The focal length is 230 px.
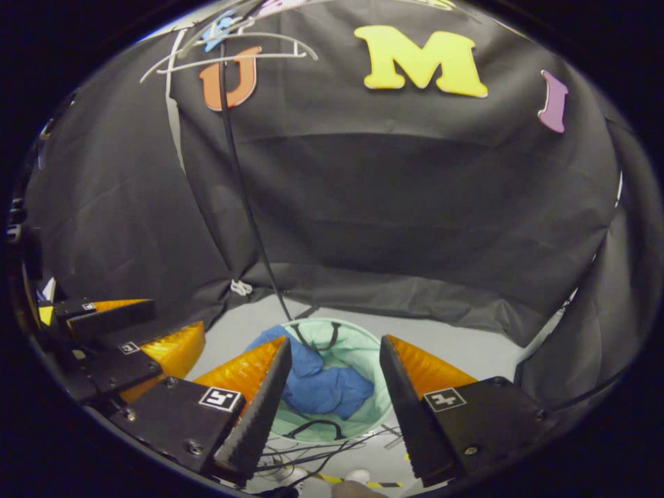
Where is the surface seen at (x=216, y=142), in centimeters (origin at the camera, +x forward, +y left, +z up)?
(68.8, 45.2, 47.1)

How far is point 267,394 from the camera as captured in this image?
78 mm

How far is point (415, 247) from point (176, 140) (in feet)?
3.757

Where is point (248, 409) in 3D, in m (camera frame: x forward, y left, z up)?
(0.061, 0.033, -0.071)

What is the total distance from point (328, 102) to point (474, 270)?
35.41 inches

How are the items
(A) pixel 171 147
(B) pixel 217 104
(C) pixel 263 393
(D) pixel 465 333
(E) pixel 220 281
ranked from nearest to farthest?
(C) pixel 263 393 < (B) pixel 217 104 < (A) pixel 171 147 < (D) pixel 465 333 < (E) pixel 220 281

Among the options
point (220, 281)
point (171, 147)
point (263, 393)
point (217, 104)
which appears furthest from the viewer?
point (220, 281)

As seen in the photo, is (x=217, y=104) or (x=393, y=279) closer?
(x=217, y=104)

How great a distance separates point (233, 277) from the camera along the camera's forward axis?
1.041 metres

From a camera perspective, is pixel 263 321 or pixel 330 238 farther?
pixel 263 321

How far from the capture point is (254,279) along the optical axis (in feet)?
3.347

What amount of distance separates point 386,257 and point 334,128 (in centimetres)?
57.2

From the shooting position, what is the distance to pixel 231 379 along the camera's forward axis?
0.083 metres

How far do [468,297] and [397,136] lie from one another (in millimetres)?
908

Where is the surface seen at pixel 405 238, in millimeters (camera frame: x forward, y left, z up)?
(776, -268, 42)

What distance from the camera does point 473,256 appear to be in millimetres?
754

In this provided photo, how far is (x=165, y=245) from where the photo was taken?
0.792 metres

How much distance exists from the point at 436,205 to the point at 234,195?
0.760 metres

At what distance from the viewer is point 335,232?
817 mm

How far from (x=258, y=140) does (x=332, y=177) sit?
0.295 m

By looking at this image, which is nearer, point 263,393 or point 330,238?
point 263,393

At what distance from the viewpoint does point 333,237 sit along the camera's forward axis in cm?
83.7

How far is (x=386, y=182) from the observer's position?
637 millimetres
